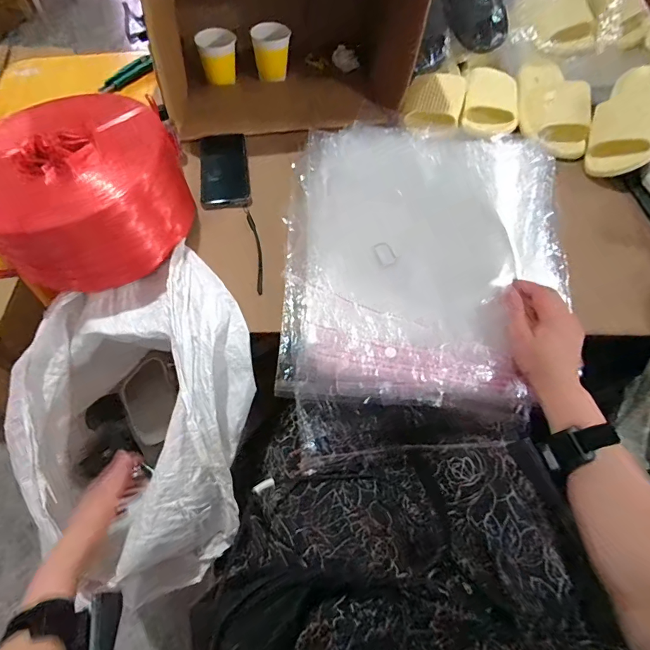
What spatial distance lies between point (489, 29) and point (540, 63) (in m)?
0.140

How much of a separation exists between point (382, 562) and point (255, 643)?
15.1 centimetres

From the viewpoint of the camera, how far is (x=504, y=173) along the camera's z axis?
64.5 centimetres

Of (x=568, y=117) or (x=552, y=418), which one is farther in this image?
(x=568, y=117)

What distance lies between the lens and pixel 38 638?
1.189ft

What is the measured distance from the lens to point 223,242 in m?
0.594

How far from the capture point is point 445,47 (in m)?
0.802

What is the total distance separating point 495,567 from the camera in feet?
1.595

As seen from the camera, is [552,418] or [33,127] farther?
[33,127]

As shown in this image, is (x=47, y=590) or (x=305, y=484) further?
(x=305, y=484)

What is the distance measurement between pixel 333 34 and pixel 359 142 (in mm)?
342

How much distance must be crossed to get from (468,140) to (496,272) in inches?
10.77

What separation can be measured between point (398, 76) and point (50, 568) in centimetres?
95.3

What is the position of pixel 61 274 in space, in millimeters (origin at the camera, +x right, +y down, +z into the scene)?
(-353, -68, 522)

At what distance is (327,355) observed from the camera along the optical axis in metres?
0.468

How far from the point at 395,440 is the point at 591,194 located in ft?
1.836

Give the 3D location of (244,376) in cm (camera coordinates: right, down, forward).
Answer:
(-10.6, 6.6, 52.1)

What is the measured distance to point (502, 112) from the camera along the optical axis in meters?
0.773

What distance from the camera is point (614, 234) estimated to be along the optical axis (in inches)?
27.65

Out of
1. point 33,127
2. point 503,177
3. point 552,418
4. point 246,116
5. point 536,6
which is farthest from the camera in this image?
point 536,6

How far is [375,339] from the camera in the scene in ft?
1.612

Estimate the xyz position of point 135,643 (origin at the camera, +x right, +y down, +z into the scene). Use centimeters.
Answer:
(-41.9, 69.5, 88.9)

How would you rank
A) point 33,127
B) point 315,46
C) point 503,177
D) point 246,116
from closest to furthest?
point 33,127 → point 503,177 → point 246,116 → point 315,46
